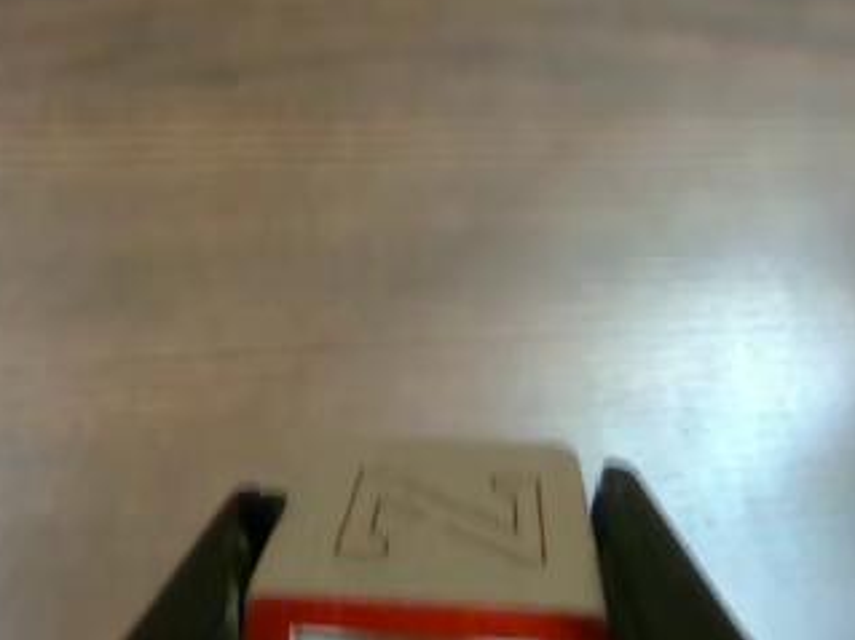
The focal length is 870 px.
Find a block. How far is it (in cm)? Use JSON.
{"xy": [424, 603], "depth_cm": 7.2}
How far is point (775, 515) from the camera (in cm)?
24.3
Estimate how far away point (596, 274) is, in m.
0.205
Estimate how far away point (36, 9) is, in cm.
16.3
